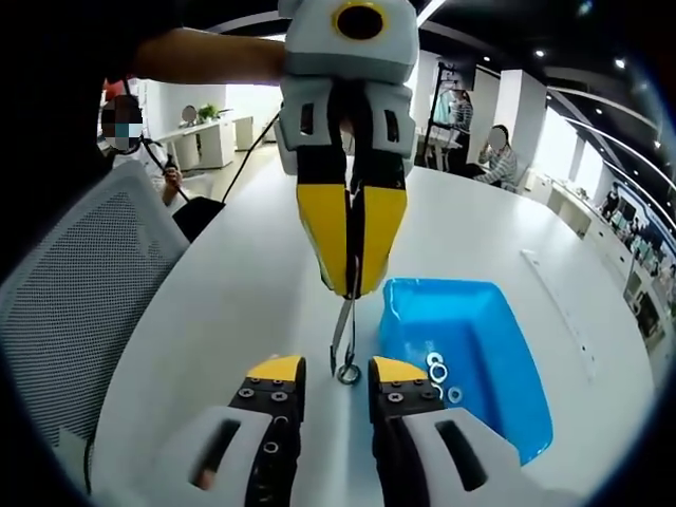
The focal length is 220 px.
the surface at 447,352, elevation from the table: 0.0 centimetres.
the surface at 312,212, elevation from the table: 13.2 centimetres.
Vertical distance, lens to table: 17.5 centimetres.
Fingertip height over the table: 4.8 centimetres.
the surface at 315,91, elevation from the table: 18.3 centimetres.
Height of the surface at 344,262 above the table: 11.7 centimetres.
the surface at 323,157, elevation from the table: 15.0 centimetres.
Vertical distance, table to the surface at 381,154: 15.2 centimetres.
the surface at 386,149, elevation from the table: 15.5 centimetres.
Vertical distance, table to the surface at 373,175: 14.4 centimetres.
